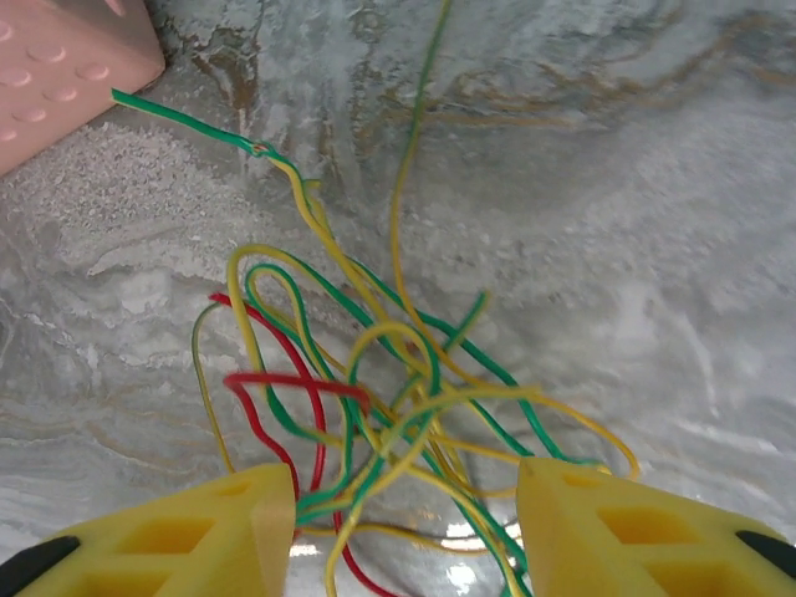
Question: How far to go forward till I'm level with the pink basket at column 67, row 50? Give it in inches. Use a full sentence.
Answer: For the fingertips to be even with the pink basket at column 67, row 50, the arm must advance 3.5 inches.

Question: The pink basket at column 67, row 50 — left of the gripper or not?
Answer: Yes

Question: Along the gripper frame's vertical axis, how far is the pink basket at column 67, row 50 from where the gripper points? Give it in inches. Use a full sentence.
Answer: For the arm to point straight at the pink basket at column 67, row 50, its up/down shift in the gripper's frame is 3.1 inches up.

